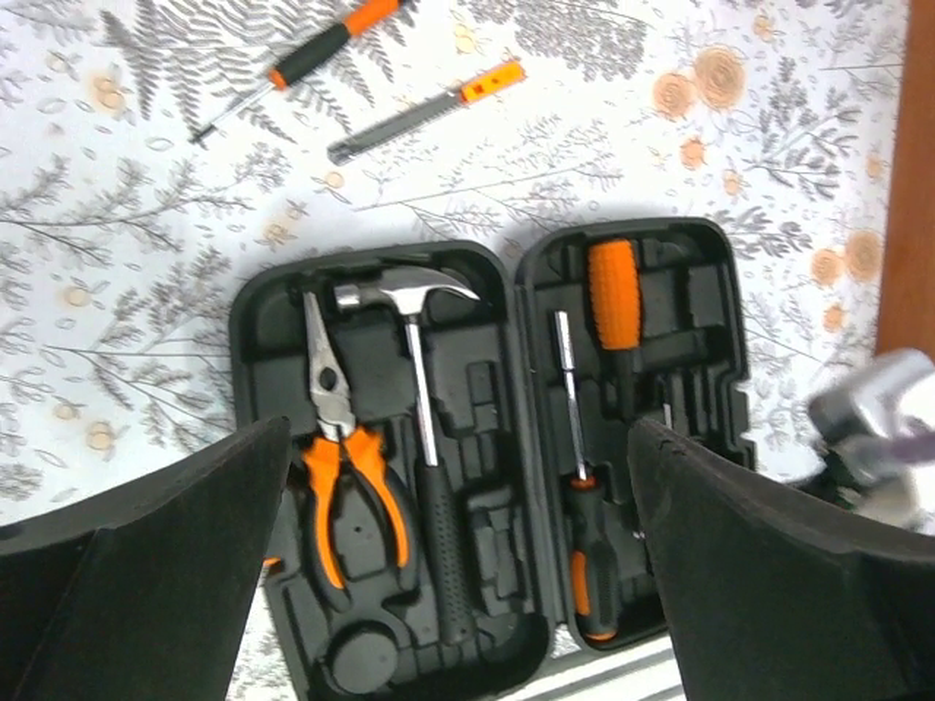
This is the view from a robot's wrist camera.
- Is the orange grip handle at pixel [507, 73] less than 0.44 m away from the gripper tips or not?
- Yes.
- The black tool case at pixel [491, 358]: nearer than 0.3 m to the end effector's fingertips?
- Yes.
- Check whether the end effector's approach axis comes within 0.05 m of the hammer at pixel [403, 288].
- No.
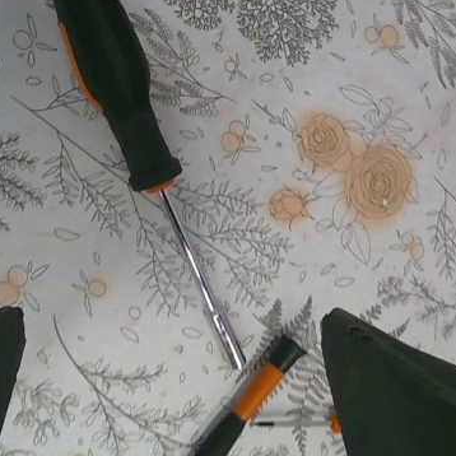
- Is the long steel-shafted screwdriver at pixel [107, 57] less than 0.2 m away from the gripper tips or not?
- Yes.
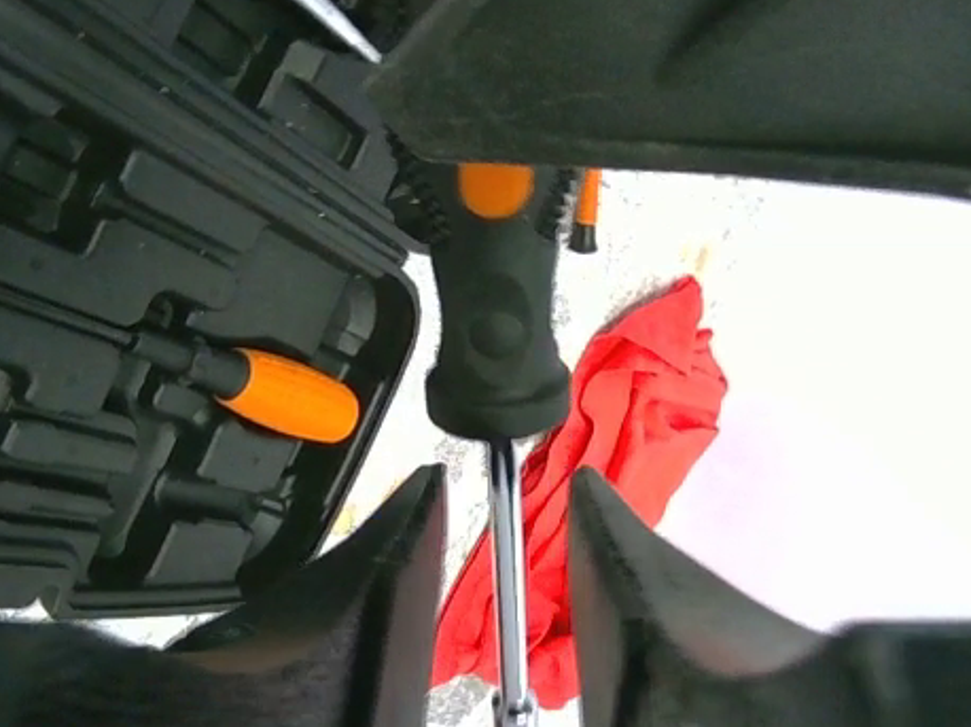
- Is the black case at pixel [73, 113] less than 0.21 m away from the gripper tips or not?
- Yes.
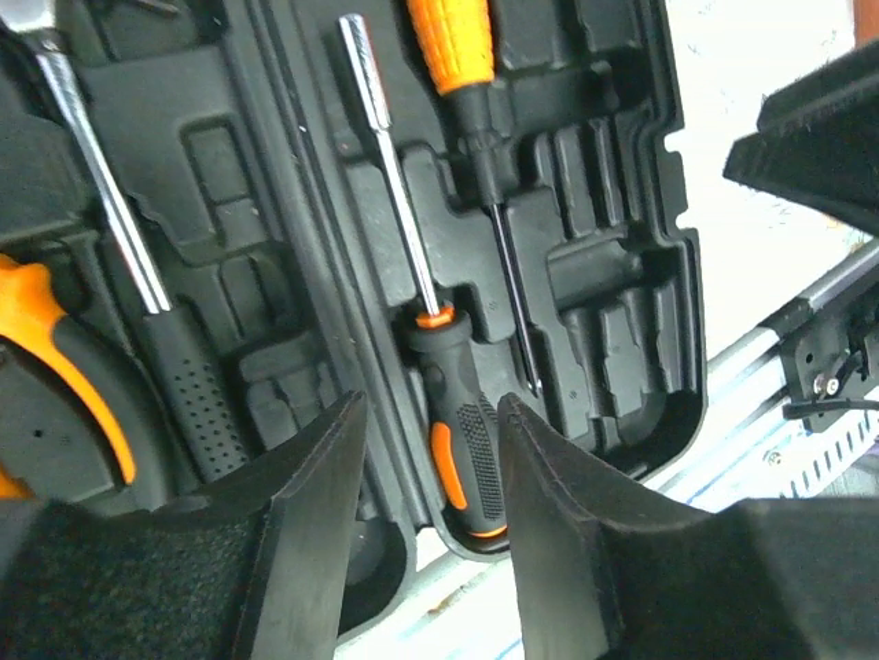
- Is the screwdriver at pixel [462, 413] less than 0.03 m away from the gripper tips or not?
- No.
